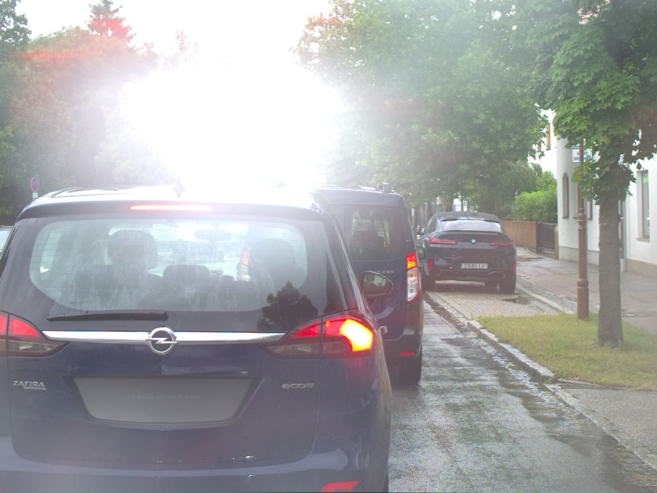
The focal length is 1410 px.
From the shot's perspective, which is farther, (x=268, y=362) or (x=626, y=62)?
(x=626, y=62)

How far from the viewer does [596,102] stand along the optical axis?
13.6 m

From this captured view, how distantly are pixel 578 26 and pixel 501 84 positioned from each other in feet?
84.0

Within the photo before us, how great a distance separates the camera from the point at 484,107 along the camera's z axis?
3882 cm

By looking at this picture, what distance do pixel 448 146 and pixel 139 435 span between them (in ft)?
111

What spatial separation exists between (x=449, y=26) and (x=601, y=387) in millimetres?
28958

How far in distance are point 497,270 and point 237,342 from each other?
895 inches

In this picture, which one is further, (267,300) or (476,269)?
(476,269)

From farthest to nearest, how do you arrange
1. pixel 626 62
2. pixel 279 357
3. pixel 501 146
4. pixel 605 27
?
pixel 501 146
pixel 605 27
pixel 626 62
pixel 279 357

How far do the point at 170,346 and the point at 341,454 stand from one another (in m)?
0.77

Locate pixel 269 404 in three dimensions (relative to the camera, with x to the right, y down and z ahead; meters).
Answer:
(-0.22, 0.59, 5.32)

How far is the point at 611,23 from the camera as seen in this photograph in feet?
47.3

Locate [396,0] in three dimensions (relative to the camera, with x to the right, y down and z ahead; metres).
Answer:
(2.01, -7.28, 41.83)

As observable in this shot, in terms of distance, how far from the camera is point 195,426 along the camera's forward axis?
5.27 m

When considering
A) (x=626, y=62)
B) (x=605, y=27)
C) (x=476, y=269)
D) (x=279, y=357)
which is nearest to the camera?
(x=279, y=357)

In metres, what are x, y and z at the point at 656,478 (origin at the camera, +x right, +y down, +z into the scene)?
(1.94, 1.36, 8.30)

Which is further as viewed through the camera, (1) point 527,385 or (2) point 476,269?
(2) point 476,269

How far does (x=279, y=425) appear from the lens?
534 cm

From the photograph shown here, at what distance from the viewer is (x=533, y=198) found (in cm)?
6382

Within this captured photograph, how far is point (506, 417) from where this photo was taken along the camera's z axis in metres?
10.8

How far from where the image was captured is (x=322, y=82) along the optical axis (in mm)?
46040

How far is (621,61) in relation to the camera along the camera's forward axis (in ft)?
48.6

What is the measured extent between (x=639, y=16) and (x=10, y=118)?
32.8 m
